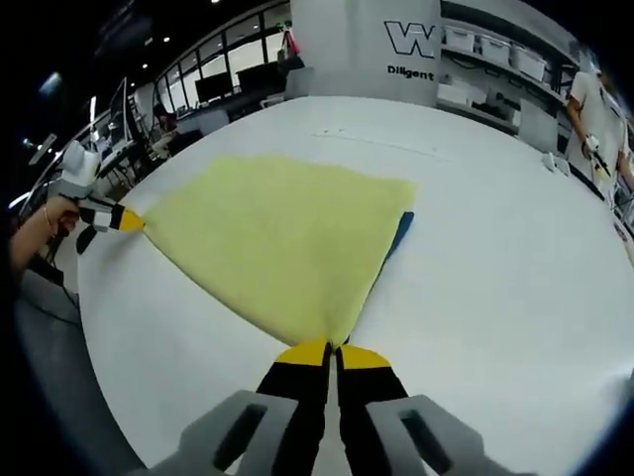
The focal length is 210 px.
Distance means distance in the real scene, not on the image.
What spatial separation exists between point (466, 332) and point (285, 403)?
0.14 m

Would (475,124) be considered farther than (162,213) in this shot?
Yes

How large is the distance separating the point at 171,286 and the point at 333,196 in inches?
7.97

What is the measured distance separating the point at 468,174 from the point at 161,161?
3683mm

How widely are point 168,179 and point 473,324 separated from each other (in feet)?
1.88

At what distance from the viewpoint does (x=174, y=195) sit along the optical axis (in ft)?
0.95

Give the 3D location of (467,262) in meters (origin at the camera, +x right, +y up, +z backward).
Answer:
(0.129, -0.013, -0.164)

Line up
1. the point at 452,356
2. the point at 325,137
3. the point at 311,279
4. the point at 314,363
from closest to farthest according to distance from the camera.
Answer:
the point at 314,363
the point at 452,356
the point at 311,279
the point at 325,137

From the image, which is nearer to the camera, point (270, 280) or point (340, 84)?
point (270, 280)

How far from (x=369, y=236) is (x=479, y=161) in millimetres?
339

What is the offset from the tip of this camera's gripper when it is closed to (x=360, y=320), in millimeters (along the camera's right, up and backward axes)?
(11, 5, -11)

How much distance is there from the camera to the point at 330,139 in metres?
0.37

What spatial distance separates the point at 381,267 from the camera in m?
0.17

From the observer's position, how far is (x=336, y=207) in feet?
0.72

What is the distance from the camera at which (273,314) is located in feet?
0.47

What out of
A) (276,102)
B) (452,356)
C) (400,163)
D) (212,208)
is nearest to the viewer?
(452,356)

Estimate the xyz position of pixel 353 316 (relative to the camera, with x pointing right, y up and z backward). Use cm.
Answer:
(1.6, -4.6, -13.5)

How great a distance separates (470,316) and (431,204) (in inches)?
5.45

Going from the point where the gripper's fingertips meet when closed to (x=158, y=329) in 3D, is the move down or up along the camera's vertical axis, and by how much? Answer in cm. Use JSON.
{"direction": "down", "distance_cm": 2.1}

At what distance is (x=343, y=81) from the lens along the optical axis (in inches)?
73.39

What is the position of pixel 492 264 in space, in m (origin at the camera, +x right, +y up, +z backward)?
(0.161, -0.016, -0.158)

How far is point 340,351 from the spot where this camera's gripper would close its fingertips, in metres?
0.03

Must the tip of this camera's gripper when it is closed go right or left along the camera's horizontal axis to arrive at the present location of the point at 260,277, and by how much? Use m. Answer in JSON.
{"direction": "left", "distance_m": 0.068}

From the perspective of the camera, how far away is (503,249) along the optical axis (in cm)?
16.8

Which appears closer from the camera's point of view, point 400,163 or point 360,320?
point 360,320

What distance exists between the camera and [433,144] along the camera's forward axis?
0.35 meters

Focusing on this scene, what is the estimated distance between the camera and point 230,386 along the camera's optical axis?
0.359 ft
